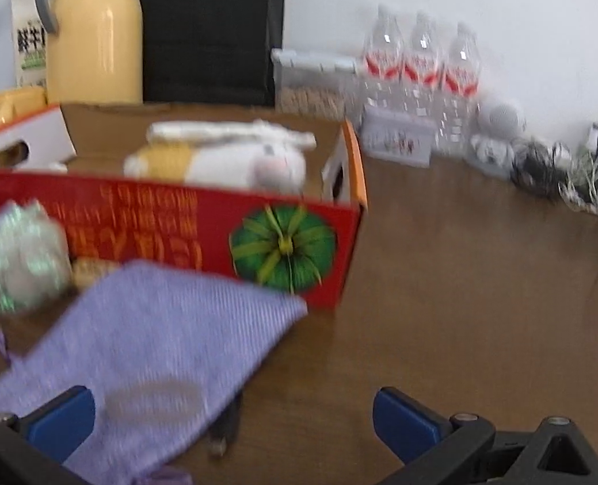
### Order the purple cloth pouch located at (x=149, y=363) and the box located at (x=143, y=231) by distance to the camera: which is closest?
The purple cloth pouch.

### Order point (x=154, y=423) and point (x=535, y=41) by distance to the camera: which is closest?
Point (x=154, y=423).

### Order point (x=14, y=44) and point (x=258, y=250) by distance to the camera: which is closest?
Point (x=258, y=250).

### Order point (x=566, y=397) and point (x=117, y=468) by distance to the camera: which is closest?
Point (x=117, y=468).

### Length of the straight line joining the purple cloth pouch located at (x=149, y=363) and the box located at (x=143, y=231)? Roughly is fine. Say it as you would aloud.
Nine centimetres.

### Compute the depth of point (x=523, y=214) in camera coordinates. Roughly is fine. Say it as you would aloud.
Fifty centimetres.

